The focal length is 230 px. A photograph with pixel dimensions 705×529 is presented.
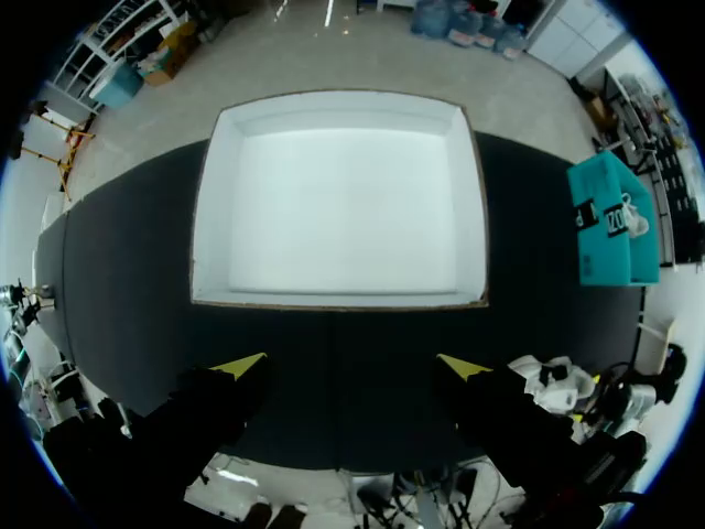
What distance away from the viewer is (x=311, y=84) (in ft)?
1.363

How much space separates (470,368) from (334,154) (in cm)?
36.4

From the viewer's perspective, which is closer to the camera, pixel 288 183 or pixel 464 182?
pixel 464 182

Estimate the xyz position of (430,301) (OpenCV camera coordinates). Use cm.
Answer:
(9.6, 3.9, 28.1)

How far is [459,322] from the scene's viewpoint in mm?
349

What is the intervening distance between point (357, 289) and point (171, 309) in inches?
14.39

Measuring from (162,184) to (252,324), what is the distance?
0.371 meters

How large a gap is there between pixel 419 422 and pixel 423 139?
50.8 cm

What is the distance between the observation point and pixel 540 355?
1.141ft

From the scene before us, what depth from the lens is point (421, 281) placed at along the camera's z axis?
0.348 metres

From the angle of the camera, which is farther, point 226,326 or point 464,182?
point 226,326

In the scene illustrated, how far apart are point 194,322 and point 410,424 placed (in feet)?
1.434

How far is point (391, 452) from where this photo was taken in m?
0.347

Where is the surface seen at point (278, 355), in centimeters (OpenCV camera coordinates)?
(-12.3, 13.9, 34.9)

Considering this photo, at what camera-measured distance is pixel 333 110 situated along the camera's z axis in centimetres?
30.3

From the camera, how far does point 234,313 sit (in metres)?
0.349

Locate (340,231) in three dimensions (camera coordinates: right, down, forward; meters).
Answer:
(-0.019, -0.058, 0.349)

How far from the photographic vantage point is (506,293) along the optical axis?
35.0 centimetres

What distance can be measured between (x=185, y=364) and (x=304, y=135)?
0.491 metres

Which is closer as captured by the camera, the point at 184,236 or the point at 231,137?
the point at 231,137

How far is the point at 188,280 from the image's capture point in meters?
0.349
